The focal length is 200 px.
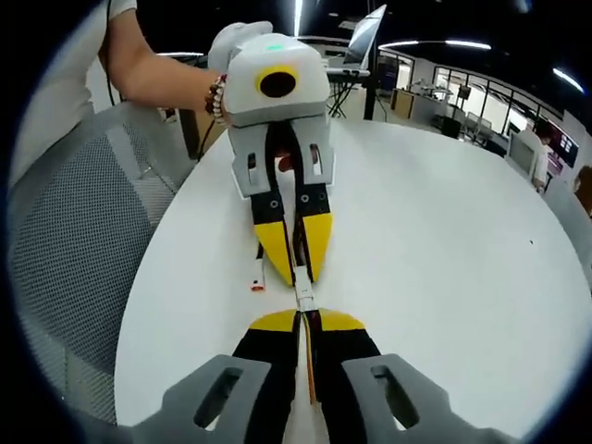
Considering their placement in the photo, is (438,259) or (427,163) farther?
(427,163)

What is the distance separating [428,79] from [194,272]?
6.304 metres

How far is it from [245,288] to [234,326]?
0.107ft

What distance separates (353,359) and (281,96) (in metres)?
0.154

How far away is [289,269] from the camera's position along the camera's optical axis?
13.9 cm

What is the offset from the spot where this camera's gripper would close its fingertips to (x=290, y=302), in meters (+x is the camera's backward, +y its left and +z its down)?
(-0.009, 0.021, 0.001)

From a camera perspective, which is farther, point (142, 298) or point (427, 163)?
point (427, 163)

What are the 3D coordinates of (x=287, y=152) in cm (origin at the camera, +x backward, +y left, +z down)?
(-17.0, 1.5, -6.7)

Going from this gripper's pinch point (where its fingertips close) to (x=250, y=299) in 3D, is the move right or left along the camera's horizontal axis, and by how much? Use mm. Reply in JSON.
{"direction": "left", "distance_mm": 52}

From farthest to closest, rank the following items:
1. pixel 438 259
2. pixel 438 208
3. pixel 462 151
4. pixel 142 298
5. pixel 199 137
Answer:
1. pixel 199 137
2. pixel 462 151
3. pixel 438 208
4. pixel 438 259
5. pixel 142 298

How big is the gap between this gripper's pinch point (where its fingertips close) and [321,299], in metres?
0.011

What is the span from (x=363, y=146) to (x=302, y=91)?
26.5 centimetres

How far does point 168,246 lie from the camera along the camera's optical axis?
0.554ft

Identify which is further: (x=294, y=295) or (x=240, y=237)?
(x=240, y=237)

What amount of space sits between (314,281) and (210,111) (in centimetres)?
20.4

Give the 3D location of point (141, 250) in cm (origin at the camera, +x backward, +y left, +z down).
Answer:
(-18.8, 21.2, 3.2)

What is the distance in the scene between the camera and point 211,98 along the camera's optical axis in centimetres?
16.2

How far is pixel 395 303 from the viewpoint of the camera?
0.133 metres

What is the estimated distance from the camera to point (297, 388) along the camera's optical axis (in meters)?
0.093

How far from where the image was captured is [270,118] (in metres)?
0.139

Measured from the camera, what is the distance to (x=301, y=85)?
4.26 inches

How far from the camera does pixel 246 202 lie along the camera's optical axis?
0.717ft

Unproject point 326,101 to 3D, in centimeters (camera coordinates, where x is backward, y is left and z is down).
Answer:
(-12.8, -1.8, -9.6)

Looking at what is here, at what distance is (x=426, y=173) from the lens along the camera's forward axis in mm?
286

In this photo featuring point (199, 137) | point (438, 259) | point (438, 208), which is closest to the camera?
point (438, 259)

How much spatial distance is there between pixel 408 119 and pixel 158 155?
15.994ft

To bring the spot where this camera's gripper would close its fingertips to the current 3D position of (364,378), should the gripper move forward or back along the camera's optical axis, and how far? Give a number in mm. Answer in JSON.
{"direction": "back", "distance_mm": 82}
